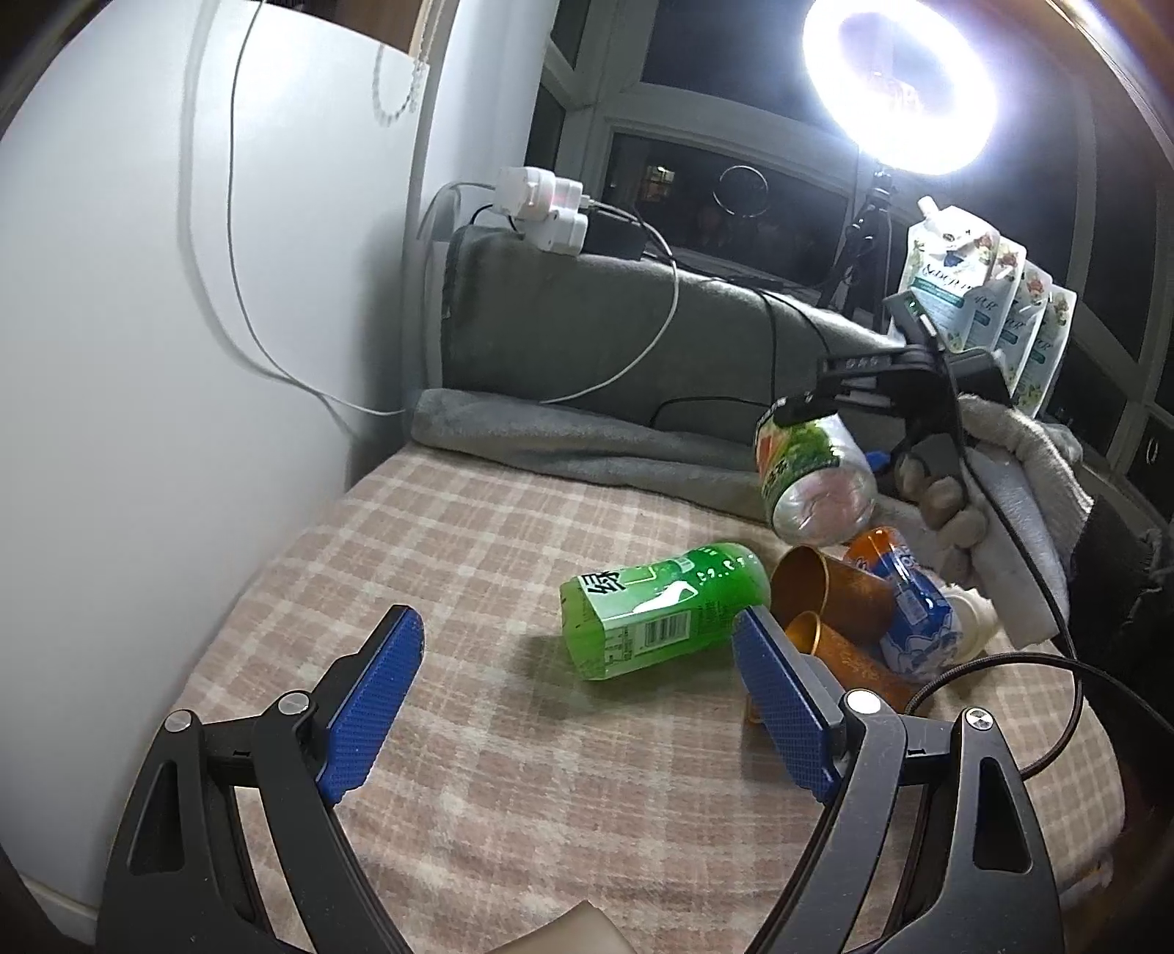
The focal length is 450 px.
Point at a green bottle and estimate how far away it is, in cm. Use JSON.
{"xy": [633, 617], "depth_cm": 21.4}
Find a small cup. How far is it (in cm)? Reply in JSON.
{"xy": [853, 601], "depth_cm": 24.6}
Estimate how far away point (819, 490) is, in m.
0.29
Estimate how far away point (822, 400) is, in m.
0.26
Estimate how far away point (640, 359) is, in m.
0.40
